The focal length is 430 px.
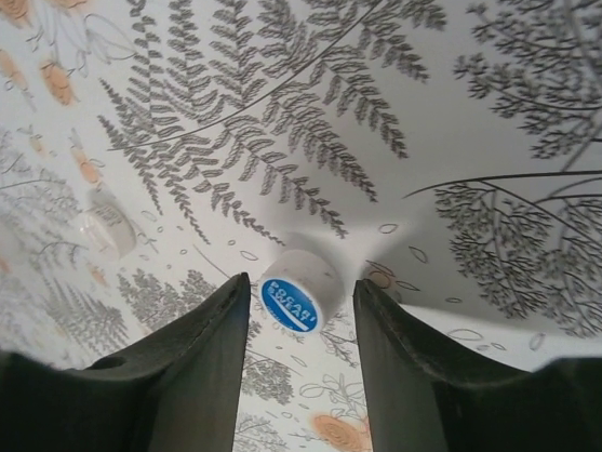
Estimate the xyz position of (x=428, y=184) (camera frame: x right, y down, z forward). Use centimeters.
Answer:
(3.4, -1.1, 11.4)

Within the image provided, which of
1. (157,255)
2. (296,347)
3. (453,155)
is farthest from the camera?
(157,255)

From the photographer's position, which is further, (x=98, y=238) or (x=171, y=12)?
(x=98, y=238)

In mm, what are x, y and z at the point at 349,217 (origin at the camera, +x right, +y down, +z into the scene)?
(16, -3, 136)

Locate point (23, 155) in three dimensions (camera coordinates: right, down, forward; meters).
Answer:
(-0.160, -0.041, 0.245)

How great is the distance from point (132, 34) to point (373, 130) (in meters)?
0.092

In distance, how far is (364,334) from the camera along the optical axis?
123 millimetres

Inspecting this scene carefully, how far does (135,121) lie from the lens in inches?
6.70

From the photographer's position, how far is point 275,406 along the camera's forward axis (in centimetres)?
23.9

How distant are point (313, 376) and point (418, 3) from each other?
161mm

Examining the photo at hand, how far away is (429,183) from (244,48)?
65mm

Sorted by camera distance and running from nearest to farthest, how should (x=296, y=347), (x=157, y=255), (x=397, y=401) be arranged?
(x=397, y=401) → (x=296, y=347) → (x=157, y=255)

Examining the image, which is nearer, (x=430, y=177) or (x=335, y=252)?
(x=430, y=177)

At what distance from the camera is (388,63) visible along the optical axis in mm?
103

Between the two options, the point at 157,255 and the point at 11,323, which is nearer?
the point at 157,255

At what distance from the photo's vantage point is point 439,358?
0.251 ft

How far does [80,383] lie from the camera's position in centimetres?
4.3

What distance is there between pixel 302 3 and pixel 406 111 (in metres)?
0.038

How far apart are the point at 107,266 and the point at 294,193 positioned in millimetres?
172

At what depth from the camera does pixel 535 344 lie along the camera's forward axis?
122 millimetres

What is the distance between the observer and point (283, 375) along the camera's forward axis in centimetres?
21.4

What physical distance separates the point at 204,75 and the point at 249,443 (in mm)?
254

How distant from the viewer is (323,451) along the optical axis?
0.236 metres
